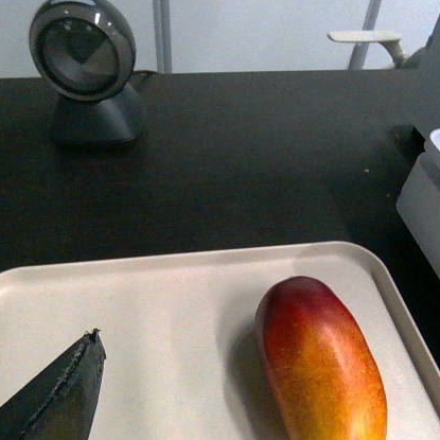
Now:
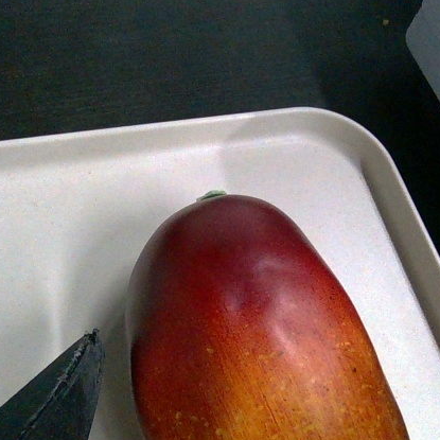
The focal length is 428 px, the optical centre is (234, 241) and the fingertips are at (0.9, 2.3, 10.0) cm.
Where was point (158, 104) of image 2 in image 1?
[261, 238]
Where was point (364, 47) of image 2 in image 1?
[373, 210]
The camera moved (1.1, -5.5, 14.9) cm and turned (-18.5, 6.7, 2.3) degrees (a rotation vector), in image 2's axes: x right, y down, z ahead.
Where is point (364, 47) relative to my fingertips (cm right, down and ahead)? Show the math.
In image 1: (373, 210)
Lens distortion: small
With the camera's turn undone = (373, 210) rotated by (18.5, -6.7, -2.3) degrees = (324, 61)
Disparity in x = 324 − 364 = -40 px
Pixels from centre = 324 − 234 = 90 px
Depth = (focal length × move right − pixels from centre × move ahead) / disparity = (428 × 1.1 − 90 × 14.9) / (-40) = (470.8 − 1341) / (-40) = -870.2 / (-40) = 21.8 cm
Right of the camera ≈ 6.6 cm
Down from the camera ≈ -10.0 cm
From the fingertips = (right, down, depth) − fingertips = (6.6, -10.0, 21.8) − (0.9, 2.3, 10.0) = (5.7, -12.3, 11.8) cm
Between the fingers? no
